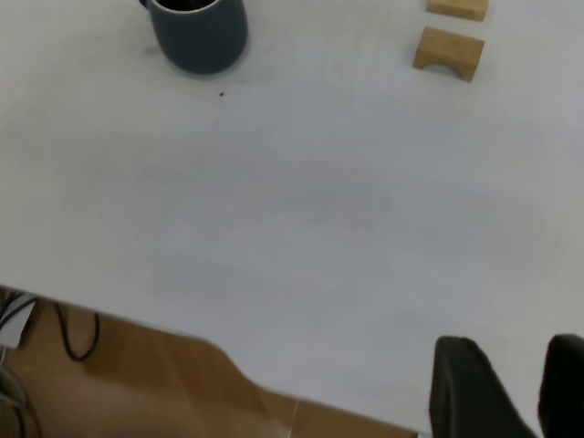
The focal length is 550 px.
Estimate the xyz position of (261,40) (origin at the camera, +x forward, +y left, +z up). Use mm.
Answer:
(590, 28, 195)

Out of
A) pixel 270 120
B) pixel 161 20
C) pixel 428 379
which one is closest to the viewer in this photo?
pixel 428 379

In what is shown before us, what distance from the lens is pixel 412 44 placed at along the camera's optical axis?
579 millimetres

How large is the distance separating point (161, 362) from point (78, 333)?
21.4cm

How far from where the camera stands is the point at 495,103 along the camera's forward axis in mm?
550

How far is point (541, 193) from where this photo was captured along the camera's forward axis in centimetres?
51.2

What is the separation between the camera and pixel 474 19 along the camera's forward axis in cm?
58.8

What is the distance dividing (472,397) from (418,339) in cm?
38.6

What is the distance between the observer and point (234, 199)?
0.524 metres

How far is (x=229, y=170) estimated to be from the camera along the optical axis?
0.536 metres

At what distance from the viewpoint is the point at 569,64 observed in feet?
1.842

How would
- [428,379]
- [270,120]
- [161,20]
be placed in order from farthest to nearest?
[270,120] → [161,20] → [428,379]

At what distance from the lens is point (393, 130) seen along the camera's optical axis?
544mm

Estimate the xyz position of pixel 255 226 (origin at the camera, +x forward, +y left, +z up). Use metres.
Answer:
(0.513, 0.030, -0.002)

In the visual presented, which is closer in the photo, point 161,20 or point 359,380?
point 359,380

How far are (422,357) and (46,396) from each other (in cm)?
103.7

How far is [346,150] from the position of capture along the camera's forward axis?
538 millimetres

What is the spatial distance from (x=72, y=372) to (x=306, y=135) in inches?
37.53

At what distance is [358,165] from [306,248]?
3.85 inches

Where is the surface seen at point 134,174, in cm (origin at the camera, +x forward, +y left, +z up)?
(53.9, 14.8, 4.8)

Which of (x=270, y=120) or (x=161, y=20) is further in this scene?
(x=270, y=120)

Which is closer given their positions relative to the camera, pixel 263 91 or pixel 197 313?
pixel 197 313

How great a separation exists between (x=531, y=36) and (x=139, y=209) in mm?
433
